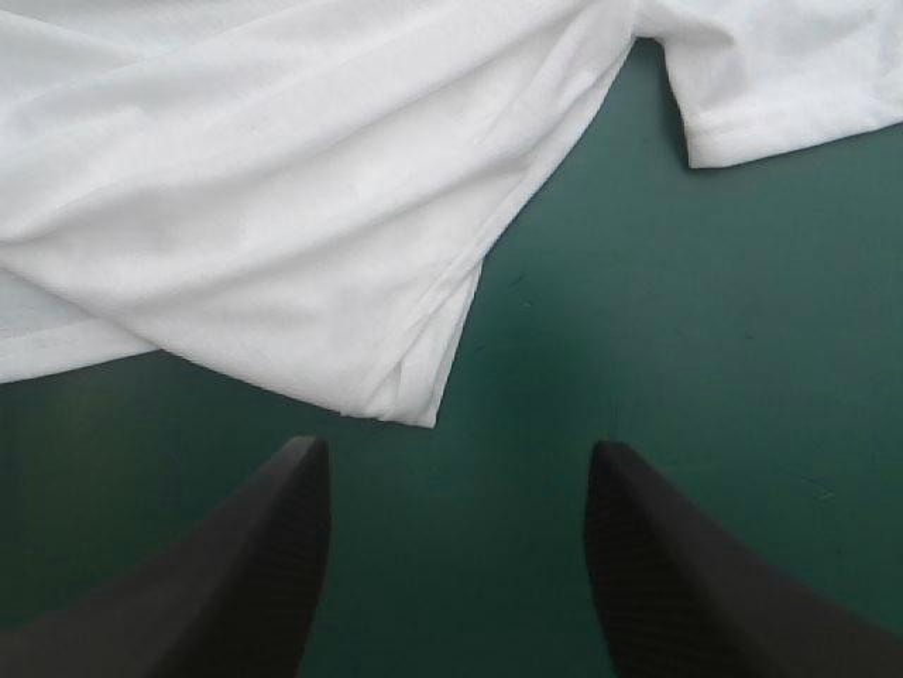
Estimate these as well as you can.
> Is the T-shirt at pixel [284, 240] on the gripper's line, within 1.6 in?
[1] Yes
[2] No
2
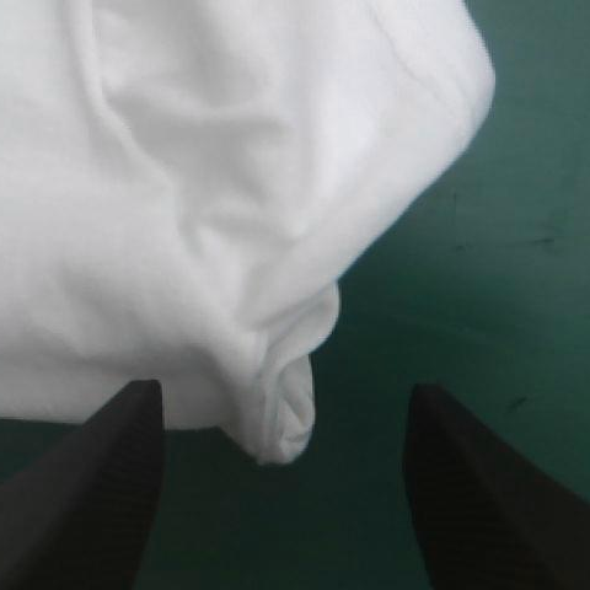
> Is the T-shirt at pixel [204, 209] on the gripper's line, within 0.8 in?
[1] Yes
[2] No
2
